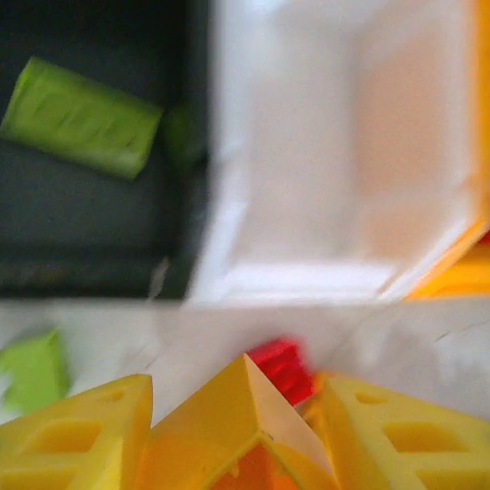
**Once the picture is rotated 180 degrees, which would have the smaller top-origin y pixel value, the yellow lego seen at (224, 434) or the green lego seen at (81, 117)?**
the yellow lego

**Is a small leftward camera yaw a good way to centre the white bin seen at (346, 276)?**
no

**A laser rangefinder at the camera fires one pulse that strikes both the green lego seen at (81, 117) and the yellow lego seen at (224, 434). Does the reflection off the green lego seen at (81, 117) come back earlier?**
no

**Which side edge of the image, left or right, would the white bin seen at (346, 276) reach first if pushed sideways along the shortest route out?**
right

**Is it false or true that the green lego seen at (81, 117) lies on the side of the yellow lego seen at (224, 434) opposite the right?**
true

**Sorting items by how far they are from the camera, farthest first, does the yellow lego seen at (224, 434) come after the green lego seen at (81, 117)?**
yes

